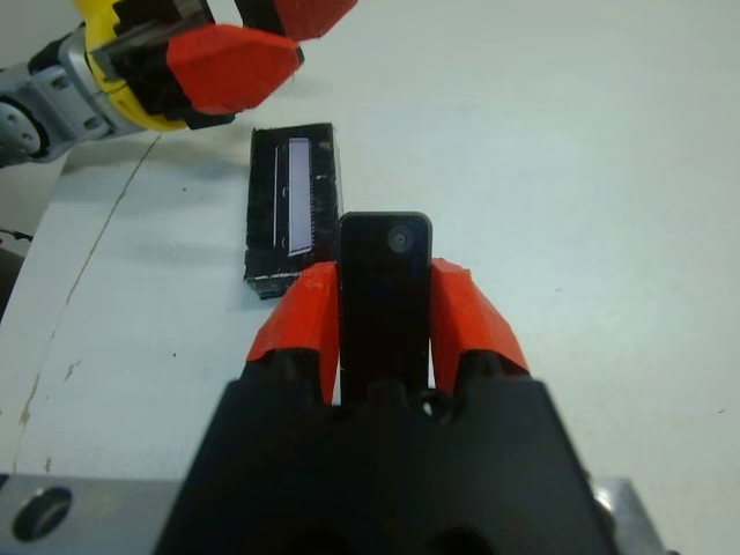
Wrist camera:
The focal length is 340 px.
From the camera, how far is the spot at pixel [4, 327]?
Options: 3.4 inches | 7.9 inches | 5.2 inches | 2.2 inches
7.9 inches
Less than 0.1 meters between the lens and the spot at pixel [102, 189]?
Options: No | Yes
No
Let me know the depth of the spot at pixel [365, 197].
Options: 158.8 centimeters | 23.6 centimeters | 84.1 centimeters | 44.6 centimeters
23.6 centimeters
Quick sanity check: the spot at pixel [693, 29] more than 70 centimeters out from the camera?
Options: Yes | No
No
